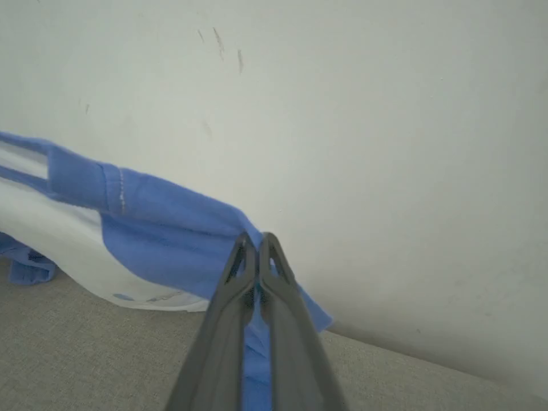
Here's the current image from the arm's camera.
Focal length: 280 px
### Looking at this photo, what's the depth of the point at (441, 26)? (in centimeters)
Approximately 16.7 cm.

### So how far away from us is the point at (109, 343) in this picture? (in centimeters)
Approximately 23.7 cm.

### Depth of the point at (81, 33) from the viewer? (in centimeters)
Approximately 21.9 cm.

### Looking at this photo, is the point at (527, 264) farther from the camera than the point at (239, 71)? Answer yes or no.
Yes.

